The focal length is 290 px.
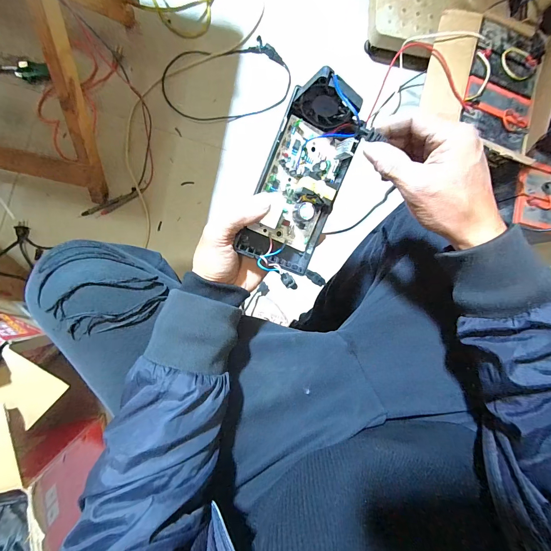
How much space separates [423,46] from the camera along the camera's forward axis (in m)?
0.73

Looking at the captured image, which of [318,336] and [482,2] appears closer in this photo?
[318,336]

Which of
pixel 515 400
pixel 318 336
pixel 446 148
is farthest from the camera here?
pixel 318 336

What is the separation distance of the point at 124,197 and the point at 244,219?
0.64 meters

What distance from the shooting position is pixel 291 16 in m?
0.85

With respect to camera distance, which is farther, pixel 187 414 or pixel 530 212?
pixel 530 212

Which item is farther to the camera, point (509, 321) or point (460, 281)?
point (460, 281)

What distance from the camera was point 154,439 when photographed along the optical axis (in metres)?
0.26

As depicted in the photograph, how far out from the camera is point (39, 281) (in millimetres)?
301

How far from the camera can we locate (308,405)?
35.7 centimetres

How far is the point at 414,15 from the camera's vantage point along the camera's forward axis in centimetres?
79.8

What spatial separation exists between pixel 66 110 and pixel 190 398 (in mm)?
615

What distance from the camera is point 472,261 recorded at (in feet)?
0.88

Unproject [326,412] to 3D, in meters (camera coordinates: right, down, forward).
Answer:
(0.061, 0.164, 0.355)

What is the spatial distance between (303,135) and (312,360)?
26.9 centimetres

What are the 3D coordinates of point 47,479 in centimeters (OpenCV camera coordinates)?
(-39.5, 35.5, 51.2)

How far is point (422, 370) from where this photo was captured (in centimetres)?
38.9

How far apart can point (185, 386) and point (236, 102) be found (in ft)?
2.65

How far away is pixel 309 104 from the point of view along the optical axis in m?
0.28

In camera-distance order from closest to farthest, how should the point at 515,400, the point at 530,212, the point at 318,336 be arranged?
the point at 515,400
the point at 318,336
the point at 530,212

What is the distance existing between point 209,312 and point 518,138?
85.8 cm

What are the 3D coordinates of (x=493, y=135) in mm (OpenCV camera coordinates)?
(530, -341, 717)

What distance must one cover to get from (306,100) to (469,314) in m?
0.27
